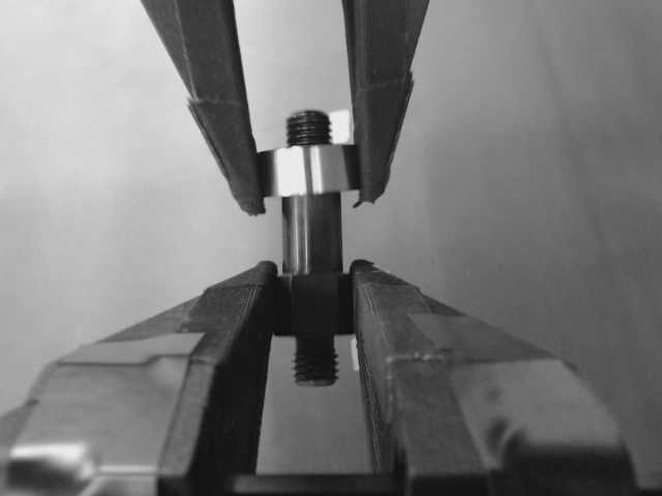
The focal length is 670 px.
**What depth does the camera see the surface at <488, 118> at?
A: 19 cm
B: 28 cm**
B

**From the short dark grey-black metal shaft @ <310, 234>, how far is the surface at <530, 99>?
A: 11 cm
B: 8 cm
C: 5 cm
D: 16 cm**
D

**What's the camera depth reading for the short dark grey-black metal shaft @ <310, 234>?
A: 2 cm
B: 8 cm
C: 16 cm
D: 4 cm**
C

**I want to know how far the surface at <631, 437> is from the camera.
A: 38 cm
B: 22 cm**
B

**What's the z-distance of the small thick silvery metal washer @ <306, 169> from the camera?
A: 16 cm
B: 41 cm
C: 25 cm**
A

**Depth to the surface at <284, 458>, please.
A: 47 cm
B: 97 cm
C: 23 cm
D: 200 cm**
C

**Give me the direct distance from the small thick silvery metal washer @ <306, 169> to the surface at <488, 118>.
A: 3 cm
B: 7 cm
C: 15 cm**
C

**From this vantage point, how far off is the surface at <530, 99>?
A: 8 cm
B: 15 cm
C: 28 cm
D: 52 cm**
C

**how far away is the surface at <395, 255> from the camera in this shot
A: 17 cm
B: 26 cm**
B

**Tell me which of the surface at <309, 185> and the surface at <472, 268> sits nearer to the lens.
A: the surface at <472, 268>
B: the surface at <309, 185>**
B

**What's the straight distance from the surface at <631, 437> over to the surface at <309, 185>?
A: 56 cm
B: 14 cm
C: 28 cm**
B

